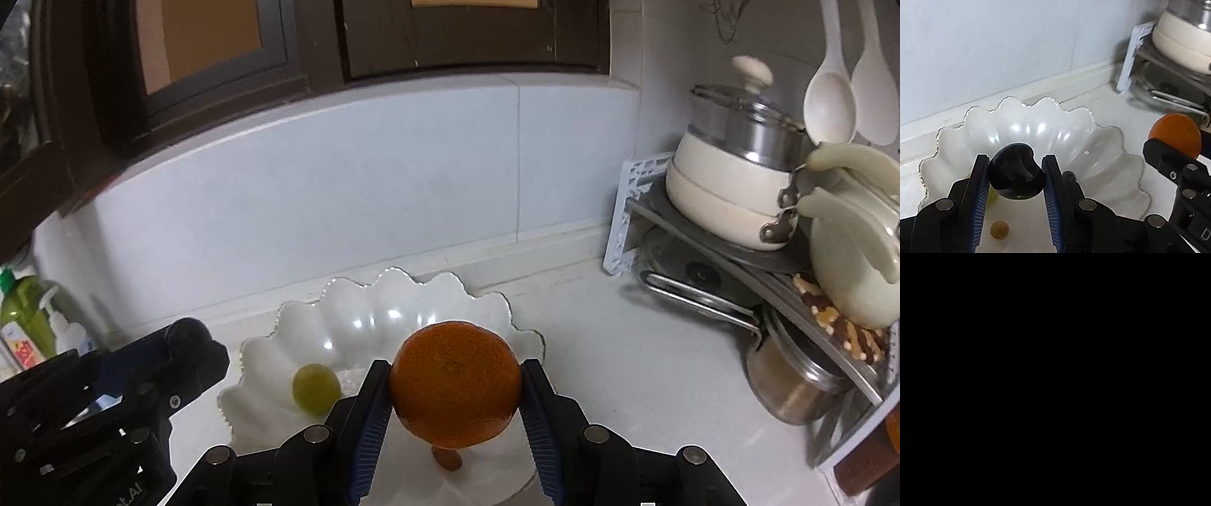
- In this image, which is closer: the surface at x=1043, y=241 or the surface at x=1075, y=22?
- the surface at x=1043, y=241
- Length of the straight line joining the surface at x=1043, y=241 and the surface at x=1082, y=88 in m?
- 0.340 meters
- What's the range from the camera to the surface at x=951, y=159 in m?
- 0.289 meters
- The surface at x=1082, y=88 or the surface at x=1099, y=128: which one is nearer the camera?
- the surface at x=1099, y=128
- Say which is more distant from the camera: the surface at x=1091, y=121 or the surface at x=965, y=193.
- the surface at x=1091, y=121
